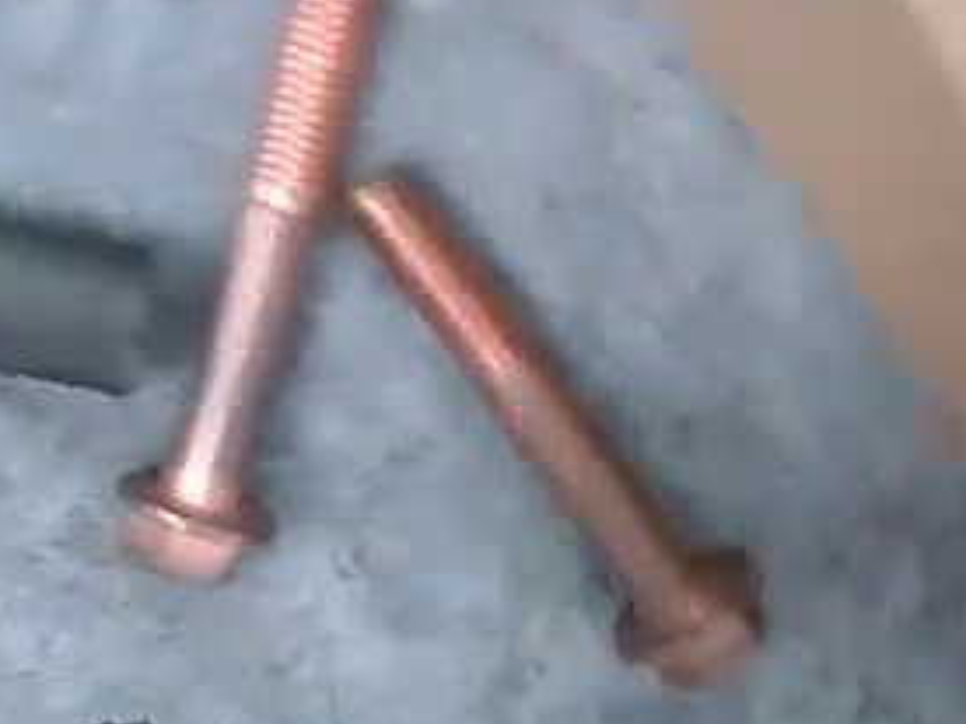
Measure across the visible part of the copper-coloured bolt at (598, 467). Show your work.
Real size ≈ 7.2 cm
Edge pixels: (423, 184), (727, 675)
Size in the image = √((727 - 423)² + (675 - 184)²) = 577 px
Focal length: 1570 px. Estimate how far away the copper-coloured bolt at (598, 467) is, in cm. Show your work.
Depth = focal length × real size / size in the image = 1570 × 7.2 / 577 = 19.6 cm
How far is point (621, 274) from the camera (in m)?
0.20
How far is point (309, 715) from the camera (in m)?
0.21
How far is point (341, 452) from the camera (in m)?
0.20
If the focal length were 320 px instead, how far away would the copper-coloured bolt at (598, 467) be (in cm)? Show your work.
Depth = focal length × real size / size in the image = 320 × 7.2 / 577 = 4.0 cm
